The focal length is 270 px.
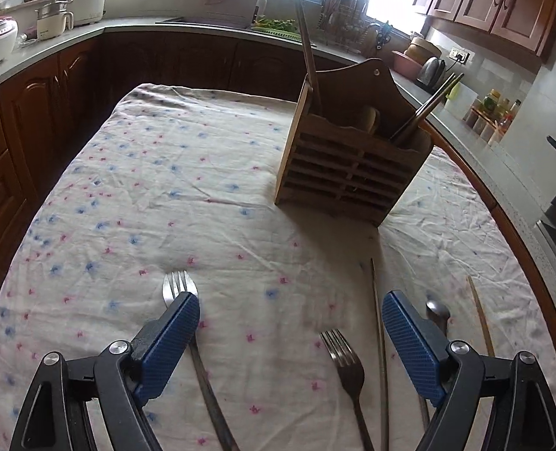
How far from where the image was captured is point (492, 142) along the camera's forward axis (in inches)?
30.57

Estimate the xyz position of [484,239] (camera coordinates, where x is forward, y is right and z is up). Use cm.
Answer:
(39.1, 38.9, -2.9)

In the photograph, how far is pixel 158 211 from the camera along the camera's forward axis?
0.850 ft

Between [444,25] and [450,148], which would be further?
[444,25]

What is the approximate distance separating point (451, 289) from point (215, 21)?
1729 mm

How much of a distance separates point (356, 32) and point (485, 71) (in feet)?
2.606

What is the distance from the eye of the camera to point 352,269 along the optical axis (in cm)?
27.2

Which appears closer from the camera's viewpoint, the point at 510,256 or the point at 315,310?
the point at 315,310

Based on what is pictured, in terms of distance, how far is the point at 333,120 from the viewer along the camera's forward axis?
0.935ft

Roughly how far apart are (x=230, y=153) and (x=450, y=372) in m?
0.355

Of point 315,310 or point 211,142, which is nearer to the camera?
point 315,310

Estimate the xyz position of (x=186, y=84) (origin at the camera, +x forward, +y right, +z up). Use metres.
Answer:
(1.139, -0.461, 0.699)

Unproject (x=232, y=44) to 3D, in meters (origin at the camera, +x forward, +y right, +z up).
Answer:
(0.997, -0.217, 0.823)

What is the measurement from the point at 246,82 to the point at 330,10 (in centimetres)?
70.1

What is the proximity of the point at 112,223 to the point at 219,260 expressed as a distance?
119mm

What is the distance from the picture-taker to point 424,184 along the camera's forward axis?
0.458 metres

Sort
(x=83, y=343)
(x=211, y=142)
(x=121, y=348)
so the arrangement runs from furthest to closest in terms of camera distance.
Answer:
1. (x=211, y=142)
2. (x=83, y=343)
3. (x=121, y=348)

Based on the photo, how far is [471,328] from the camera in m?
0.250

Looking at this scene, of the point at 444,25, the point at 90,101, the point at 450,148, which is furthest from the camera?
the point at 444,25

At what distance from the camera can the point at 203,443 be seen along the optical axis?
13.2 centimetres

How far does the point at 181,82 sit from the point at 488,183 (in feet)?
4.376

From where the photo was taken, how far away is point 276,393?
171 millimetres

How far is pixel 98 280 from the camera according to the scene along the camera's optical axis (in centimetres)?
19.0
